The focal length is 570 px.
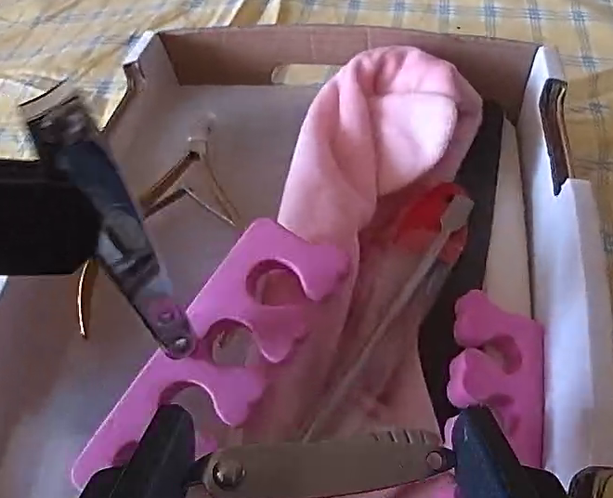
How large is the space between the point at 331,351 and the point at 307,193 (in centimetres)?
5.3

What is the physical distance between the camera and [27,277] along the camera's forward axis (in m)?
0.169

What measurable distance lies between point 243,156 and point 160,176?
0.103ft

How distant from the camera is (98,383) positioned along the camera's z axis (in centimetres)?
15.8

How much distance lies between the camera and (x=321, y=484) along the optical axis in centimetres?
11.0

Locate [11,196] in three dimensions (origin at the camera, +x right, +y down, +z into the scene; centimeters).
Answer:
(-5.3, -1.0, 9.3)

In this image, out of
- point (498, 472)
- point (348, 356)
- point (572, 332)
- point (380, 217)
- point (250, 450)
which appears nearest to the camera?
point (498, 472)

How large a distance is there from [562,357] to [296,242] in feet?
0.268

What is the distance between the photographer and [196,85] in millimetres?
254

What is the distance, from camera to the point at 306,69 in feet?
0.810

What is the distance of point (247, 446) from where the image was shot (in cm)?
11.2

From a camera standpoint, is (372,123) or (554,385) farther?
(372,123)

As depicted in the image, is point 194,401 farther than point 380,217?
No

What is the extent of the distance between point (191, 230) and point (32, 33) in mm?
314

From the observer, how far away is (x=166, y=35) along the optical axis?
23.8 centimetres

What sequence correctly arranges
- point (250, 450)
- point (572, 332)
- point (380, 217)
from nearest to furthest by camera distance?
point (250, 450), point (572, 332), point (380, 217)

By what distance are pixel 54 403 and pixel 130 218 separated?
3.08 inches

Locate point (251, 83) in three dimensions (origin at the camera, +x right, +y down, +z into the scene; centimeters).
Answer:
(-2.5, -7.6, 25.3)

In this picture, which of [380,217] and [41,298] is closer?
[41,298]

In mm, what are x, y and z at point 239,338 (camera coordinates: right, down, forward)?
(-18, 24, 151)

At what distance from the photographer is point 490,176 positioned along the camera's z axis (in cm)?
20.4

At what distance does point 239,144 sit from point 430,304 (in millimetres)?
92

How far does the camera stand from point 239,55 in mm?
243
